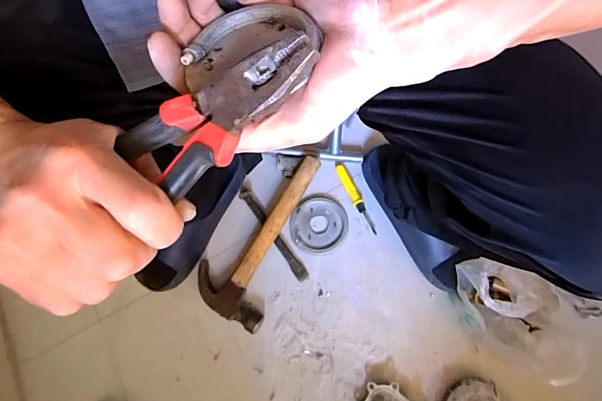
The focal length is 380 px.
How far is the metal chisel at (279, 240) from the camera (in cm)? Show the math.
Edge pixels: (241, 187), (305, 279)
Physical size ≈ 20.0 cm
Apparent size = √((305 - 241)² + (279 - 187)²) = 112 px
Distance = focal length · physical size / apparent size = 380 · 20.0 / 112 = 67.9 cm
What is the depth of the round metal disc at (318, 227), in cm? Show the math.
Edge pixels: (289, 223), (348, 223)
Physical size ≈ 10.4 cm
Apparent size = 348 - 289 = 59 px
Distance = focal length · physical size / apparent size = 380 · 10.4 / 59 = 67.0 cm
